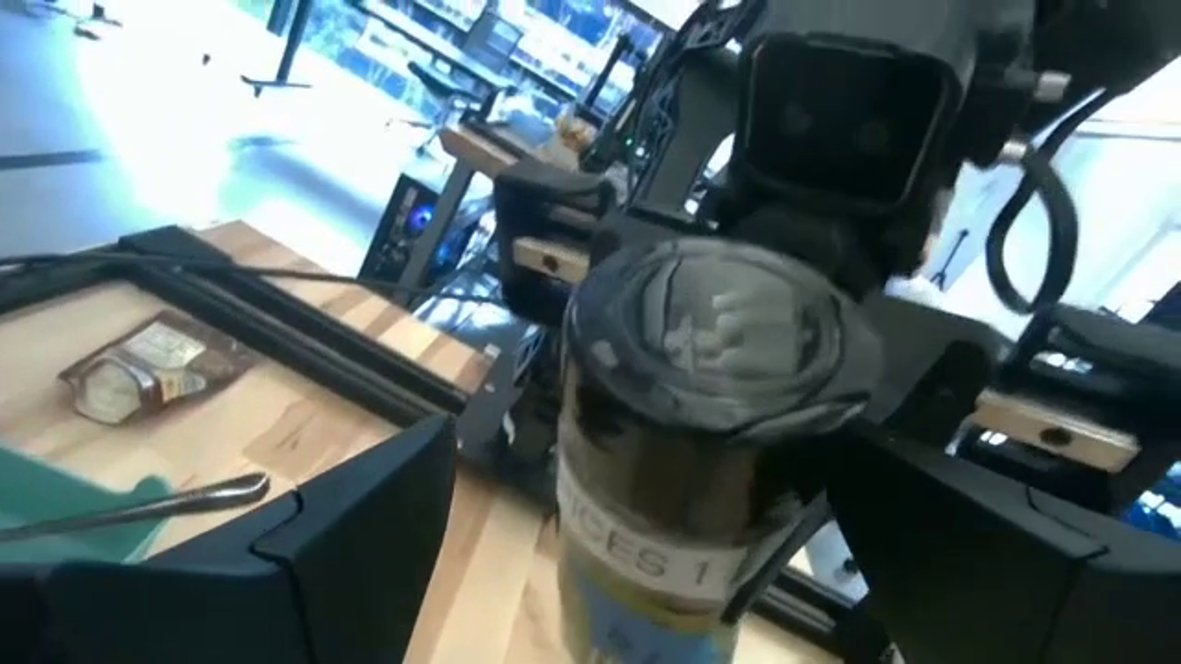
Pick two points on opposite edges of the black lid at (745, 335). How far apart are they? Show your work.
True size ~ 4.5 cm
Edge pixels: (567, 335), (875, 335)
Size in the image = 875 - 567 = 308 px
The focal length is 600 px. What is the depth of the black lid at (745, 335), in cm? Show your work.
Distance from the camera = focal length * true size / size in the image = 600 * 4.5 / 308 = 8.8 cm
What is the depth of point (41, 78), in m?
2.474
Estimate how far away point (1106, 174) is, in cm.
342.6
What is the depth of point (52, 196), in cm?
189.6
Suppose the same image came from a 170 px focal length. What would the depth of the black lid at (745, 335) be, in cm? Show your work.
Distance from the camera = focal length * true size / size in the image = 170 * 4.5 / 308 = 2.5 cm
